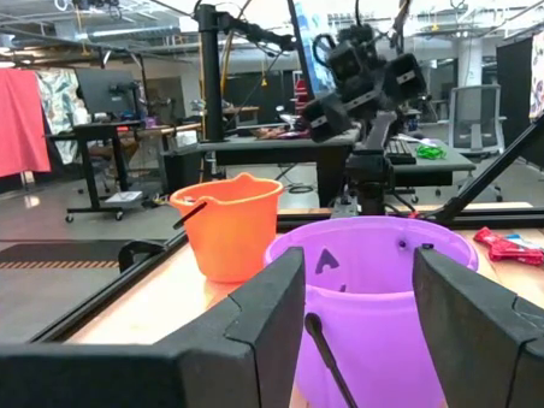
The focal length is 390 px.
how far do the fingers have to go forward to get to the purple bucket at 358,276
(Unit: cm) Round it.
27
